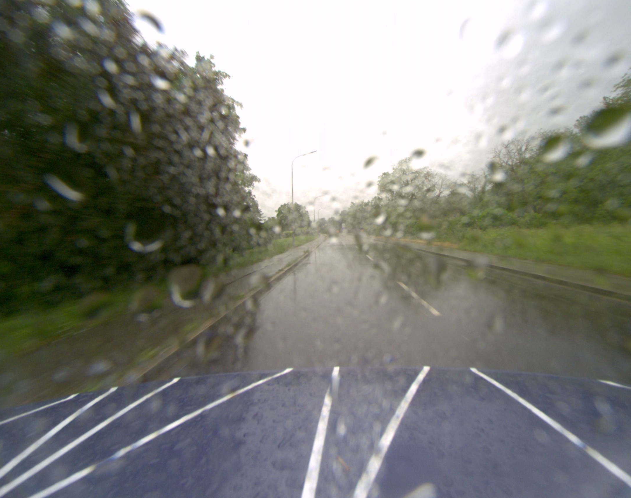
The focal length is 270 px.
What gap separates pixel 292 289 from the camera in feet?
25.8

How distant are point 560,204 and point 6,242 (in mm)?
63302

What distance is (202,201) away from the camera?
766cm

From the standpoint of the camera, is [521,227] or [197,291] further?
[521,227]

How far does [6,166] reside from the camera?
4253mm

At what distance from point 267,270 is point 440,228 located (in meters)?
20.7

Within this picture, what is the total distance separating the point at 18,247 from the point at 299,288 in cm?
540

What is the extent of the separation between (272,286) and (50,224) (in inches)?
193

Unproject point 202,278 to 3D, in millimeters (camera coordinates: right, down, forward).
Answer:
(-3499, 908, 8769)

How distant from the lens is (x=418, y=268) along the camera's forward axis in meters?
10.7

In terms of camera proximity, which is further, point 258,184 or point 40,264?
point 258,184

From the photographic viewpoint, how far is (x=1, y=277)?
499cm

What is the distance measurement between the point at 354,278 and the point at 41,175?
24.6ft

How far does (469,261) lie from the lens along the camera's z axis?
36.5 ft

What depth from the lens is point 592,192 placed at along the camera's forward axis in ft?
133

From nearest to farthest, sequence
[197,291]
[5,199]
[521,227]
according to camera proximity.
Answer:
[5,199] < [197,291] < [521,227]

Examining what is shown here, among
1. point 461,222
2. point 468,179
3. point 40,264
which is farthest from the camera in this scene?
point 468,179

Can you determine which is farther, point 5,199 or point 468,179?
point 468,179

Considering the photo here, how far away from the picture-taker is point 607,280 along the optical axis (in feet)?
22.3

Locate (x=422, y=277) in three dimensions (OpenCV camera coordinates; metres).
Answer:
(3.68, 0.97, 8.84)

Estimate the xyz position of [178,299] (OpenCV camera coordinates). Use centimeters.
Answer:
(-320, 117, 673)

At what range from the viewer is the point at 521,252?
10.6 metres

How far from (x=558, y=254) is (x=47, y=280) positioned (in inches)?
576
